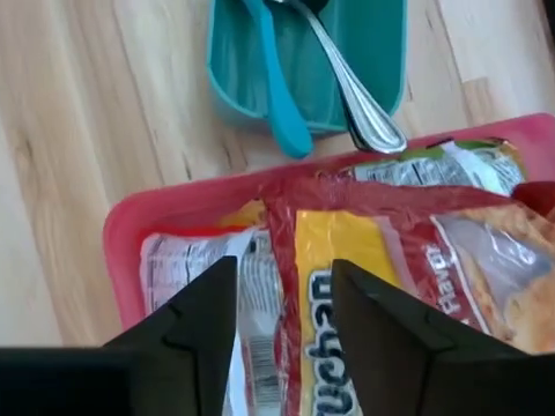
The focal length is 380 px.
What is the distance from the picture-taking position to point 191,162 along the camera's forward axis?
0.229 meters

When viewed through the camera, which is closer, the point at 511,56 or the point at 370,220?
the point at 370,220

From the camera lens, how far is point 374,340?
78mm

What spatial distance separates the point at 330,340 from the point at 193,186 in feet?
0.279

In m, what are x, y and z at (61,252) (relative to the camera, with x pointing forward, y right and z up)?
(0.205, -0.123, -0.025)

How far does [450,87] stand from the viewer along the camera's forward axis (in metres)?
0.287

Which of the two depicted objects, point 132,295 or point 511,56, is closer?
point 132,295

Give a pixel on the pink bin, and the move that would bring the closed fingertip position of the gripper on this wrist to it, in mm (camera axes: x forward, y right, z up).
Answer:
(127,236), offset (56, -70, 6)

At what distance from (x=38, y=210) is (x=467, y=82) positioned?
307 mm

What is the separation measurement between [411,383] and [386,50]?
0.645 feet

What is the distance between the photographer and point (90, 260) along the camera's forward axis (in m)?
0.209

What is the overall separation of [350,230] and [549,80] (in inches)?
11.22

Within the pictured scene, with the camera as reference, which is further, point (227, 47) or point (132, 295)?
point (227, 47)

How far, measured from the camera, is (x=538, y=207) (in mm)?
141

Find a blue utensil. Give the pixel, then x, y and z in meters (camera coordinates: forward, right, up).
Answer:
(281,106), at (0.176, 0.002, 0.047)

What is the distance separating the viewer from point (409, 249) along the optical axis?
12.8 cm

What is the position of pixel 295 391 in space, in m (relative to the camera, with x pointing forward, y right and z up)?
(0.126, 0.006, -0.061)

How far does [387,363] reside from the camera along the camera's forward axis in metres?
0.072

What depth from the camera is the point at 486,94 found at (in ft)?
0.969
